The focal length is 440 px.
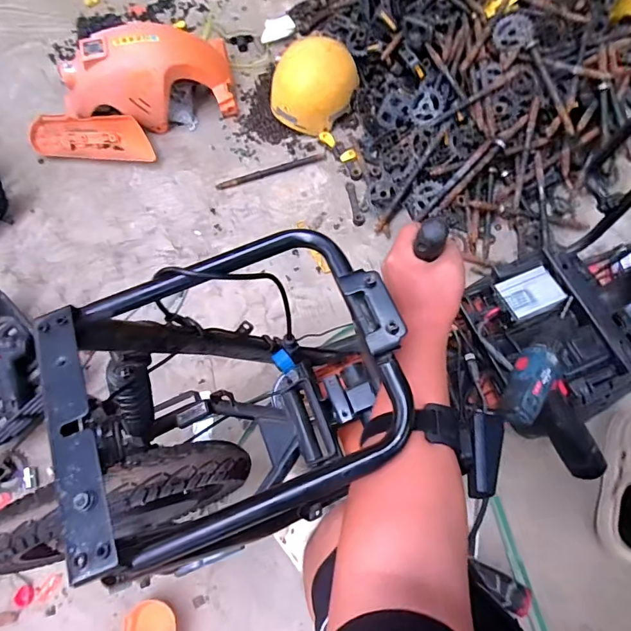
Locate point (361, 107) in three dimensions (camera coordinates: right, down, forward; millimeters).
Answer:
(129, -585, 1251)

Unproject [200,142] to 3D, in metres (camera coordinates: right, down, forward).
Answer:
(-0.320, -0.478, 1.233)

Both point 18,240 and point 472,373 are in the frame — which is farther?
point 18,240

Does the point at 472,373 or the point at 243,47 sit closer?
the point at 472,373

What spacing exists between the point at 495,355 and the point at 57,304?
99.1 centimetres

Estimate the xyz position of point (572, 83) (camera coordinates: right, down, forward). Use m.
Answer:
(0.605, -0.546, 1.049)

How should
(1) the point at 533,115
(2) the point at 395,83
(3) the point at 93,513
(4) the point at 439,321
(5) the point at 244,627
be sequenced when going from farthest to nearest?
(2) the point at 395,83
(1) the point at 533,115
(5) the point at 244,627
(4) the point at 439,321
(3) the point at 93,513

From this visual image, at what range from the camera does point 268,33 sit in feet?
4.393

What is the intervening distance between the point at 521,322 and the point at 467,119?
622 millimetres

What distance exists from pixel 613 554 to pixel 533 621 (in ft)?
0.667

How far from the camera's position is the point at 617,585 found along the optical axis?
87.7 cm

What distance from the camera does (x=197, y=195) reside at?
118.2cm

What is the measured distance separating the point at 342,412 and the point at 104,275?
0.754 metres

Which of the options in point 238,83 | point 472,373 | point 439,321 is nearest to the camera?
point 439,321

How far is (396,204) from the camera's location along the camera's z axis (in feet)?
3.660

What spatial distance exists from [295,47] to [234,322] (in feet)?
2.459

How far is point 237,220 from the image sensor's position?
1.149 m

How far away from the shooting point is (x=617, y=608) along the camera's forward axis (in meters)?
0.863

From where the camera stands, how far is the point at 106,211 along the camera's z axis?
118.1 cm

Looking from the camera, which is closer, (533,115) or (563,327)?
(563,327)

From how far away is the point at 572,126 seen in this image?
103.7 centimetres

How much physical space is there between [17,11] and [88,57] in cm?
68.7

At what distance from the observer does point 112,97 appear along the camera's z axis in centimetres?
116.7
